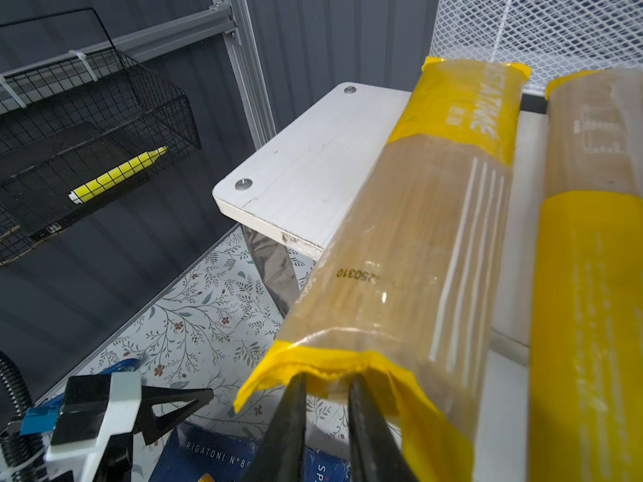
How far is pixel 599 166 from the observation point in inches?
5.35

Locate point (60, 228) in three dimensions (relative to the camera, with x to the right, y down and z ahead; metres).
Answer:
(-0.302, -0.014, 0.320)

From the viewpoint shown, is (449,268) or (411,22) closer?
(449,268)

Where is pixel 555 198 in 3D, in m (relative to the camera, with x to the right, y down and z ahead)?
(0.121, -0.021, 0.136)

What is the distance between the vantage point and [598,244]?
0.110 m

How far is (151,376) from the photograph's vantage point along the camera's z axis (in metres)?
0.473

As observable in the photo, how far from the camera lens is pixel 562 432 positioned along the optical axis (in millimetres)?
80

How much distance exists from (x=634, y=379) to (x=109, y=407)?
0.907 feet

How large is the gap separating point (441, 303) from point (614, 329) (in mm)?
57

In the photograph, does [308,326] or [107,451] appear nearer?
[308,326]

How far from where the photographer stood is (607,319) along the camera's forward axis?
0.091 meters

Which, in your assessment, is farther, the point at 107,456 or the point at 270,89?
the point at 270,89

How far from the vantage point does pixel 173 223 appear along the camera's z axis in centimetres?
60.1

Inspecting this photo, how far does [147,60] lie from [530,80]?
546 mm

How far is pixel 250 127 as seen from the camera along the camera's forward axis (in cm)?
67.0

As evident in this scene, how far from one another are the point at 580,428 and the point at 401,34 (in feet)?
1.513

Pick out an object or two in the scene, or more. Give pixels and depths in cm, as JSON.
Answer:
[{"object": "overhanging yellow bag", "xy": [411, 250], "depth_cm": 10.6}, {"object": "shelf", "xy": [311, 167], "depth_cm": 20.5}]

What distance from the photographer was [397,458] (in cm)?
6.0
